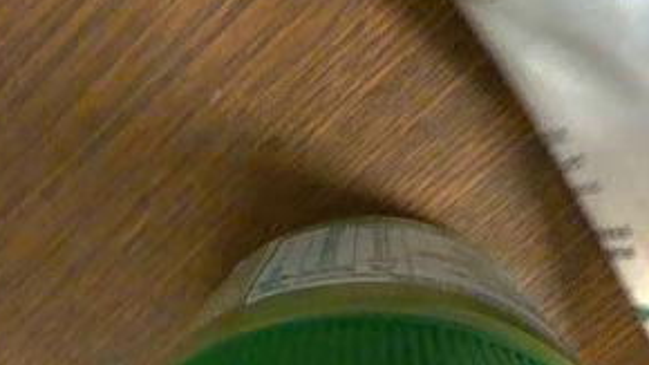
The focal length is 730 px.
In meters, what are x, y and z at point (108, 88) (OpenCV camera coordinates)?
(-0.038, -0.016, 0.133)

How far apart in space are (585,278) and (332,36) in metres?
0.063

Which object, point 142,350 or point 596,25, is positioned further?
point 142,350

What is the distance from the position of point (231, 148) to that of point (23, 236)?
0.043 meters

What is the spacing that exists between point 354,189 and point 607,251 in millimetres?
46

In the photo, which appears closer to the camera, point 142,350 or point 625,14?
point 625,14

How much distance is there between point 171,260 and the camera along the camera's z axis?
136 millimetres

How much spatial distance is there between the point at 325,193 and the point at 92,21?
0.165 ft

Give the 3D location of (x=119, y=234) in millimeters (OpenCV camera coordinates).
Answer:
(-38, 10, 136)

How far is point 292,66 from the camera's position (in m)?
0.130

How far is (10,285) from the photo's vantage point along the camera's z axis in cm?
13.9

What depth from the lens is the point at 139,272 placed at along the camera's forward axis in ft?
0.449

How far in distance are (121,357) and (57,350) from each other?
0.013m

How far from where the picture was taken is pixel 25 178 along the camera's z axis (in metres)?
0.136

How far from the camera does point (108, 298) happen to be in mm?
138

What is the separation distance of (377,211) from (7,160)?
0.068 meters

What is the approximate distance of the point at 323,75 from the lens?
13.0 centimetres

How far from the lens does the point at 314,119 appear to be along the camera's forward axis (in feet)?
0.428

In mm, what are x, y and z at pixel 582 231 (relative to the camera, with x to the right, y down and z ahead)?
(47, 9, 130)

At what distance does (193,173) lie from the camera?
0.134m
